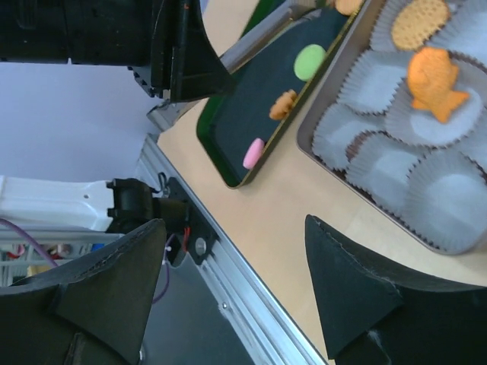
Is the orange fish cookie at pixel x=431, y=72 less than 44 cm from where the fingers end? yes
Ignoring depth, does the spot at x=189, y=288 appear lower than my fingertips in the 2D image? Yes.
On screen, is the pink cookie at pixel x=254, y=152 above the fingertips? Yes.
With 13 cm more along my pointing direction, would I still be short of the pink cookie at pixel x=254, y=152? yes
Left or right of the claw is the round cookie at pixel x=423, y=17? Right, that's it.
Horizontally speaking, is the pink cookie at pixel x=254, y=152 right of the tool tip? yes
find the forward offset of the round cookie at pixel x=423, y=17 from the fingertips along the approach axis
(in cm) Looks like 20.0 cm.
